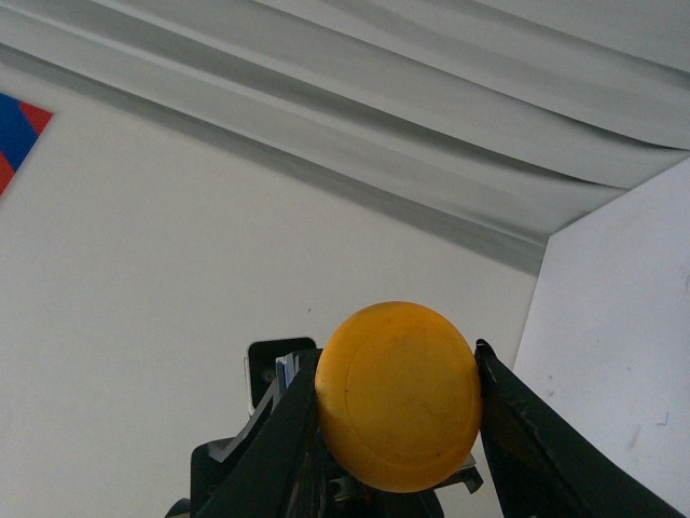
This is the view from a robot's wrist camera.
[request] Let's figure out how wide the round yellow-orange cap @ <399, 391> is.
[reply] Just about 33 millimetres.
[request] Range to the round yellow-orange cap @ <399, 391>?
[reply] 85 millimetres, roughly.
